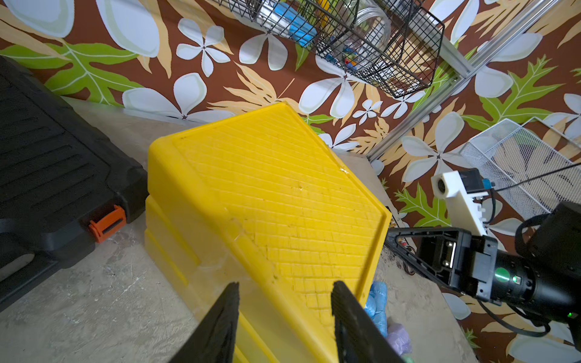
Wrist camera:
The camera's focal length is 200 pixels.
Relative to the camera, the black tool case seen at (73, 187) sits at a depth of 9.2 in.
The side-to-side move that centers the gripper on the black tool case is 9.8 in to the left.
